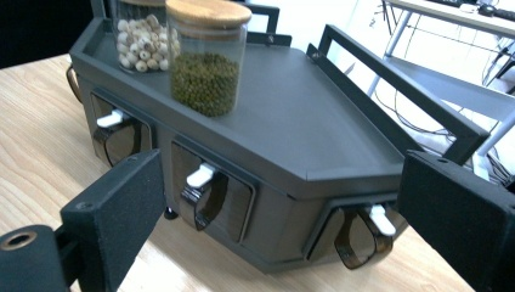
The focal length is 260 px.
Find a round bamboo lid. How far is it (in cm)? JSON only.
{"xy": [219, 13], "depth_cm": 19.1}
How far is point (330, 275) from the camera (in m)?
0.280
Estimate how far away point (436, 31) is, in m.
1.680
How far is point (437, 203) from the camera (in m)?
0.079
